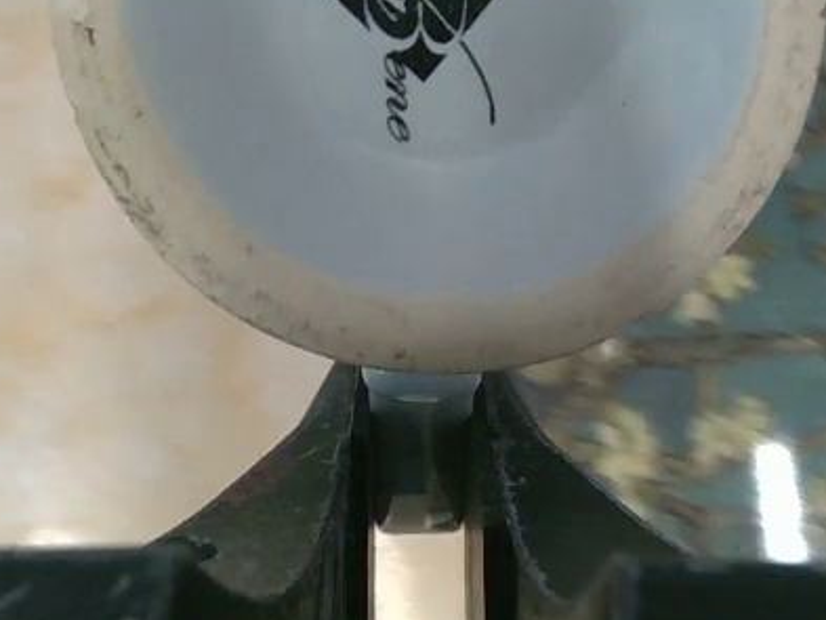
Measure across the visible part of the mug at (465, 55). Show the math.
Real span ≈ 7.0 cm
Endpoints: (59, 55), (818, 55)
Span in the image = 818 - 59 = 759 px
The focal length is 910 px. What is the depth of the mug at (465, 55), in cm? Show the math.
Depth = focal length × real span / span in the image = 910 × 7.0 / 759 = 8.4 cm
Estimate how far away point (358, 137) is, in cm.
8.6
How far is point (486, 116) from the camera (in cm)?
8.8
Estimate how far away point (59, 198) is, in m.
0.334
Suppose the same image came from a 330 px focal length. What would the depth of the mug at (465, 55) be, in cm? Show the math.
Depth = focal length × real span / span in the image = 330 × 7.0 / 759 = 3.0 cm
